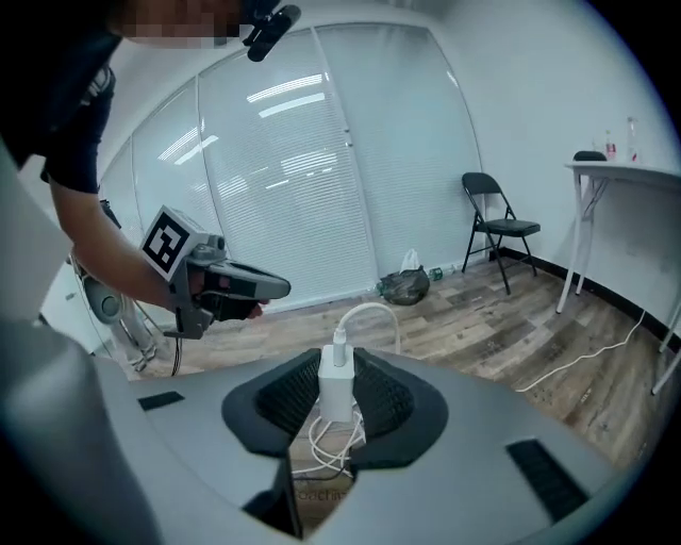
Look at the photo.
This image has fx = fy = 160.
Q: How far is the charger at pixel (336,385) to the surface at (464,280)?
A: ~141.2 centimetres
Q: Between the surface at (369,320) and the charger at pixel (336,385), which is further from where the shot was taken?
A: the surface at (369,320)
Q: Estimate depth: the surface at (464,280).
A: ~109.5 centimetres
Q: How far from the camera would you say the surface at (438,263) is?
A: ~127.7 centimetres
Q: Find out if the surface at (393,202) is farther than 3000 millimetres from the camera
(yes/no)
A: no
